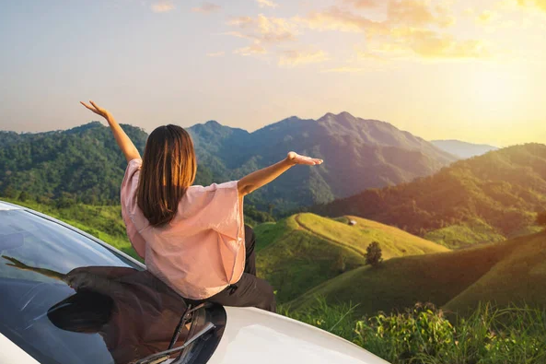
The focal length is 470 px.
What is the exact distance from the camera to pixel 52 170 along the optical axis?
2219 inches

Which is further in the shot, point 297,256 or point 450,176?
point 450,176

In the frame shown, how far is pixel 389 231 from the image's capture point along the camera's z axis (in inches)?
1467

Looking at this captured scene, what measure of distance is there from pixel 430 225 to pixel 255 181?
158 feet

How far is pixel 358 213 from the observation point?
53.6m

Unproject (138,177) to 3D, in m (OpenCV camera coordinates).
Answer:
(-0.60, -0.02, 2.12)

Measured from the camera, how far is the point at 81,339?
140 cm

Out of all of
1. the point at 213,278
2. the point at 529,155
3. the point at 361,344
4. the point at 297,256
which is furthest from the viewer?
the point at 529,155

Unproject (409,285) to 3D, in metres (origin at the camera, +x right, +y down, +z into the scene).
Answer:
(4.63, 3.50, 16.06)

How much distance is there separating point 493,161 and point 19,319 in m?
69.3

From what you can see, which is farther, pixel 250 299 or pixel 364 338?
pixel 364 338

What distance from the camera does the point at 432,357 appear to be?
315 cm

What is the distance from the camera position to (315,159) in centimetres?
177

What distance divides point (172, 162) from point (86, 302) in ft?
2.00

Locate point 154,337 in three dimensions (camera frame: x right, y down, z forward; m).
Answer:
(-0.39, 0.51, 1.54)

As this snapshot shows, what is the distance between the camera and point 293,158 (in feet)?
5.80

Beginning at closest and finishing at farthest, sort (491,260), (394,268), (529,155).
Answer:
(491,260), (394,268), (529,155)

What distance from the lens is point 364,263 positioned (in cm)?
2781

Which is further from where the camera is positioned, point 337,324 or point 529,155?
point 529,155

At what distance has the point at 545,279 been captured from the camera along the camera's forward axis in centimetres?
846

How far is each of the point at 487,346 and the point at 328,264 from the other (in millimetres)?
27513

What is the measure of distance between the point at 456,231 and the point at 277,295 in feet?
76.4

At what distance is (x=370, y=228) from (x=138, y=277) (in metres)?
36.1
